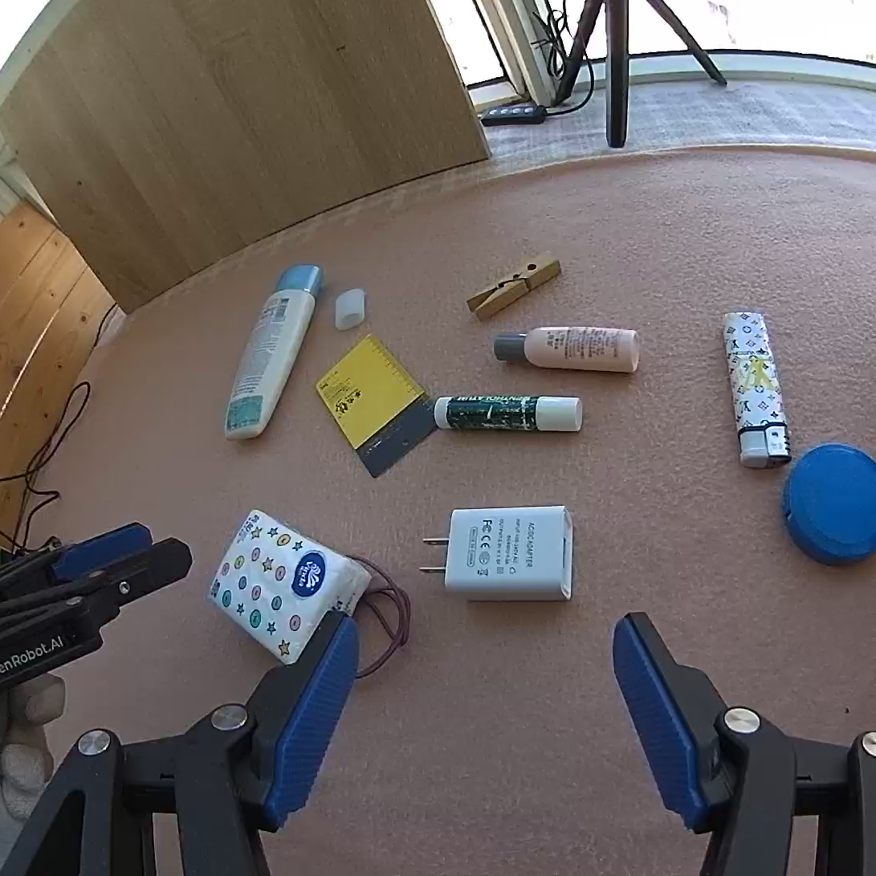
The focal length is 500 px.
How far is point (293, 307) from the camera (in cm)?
31.5
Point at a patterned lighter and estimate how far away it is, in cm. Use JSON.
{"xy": [755, 385], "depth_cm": 19.2}
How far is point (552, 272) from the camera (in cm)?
27.0
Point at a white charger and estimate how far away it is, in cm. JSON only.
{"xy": [501, 552], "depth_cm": 18.9}
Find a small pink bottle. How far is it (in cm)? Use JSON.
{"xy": [550, 346], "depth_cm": 23.0}
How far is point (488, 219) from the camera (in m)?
0.320
